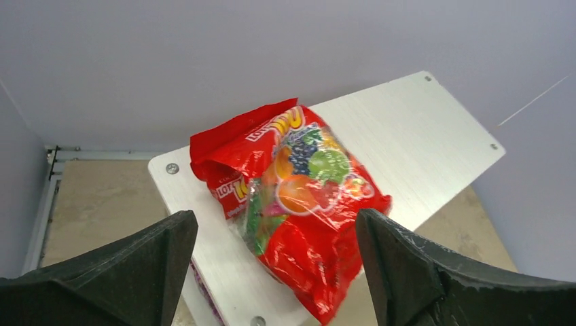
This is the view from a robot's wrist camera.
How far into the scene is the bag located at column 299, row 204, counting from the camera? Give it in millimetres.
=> approximately 228 millimetres
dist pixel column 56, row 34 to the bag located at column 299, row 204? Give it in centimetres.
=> approximately 44.9 centimetres
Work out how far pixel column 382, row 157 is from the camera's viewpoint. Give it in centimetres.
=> approximately 37.8 centimetres
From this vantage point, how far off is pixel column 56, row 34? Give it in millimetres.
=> approximately 415 millimetres
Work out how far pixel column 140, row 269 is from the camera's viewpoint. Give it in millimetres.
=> approximately 92 millimetres
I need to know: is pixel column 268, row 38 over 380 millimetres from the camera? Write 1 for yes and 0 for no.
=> 1
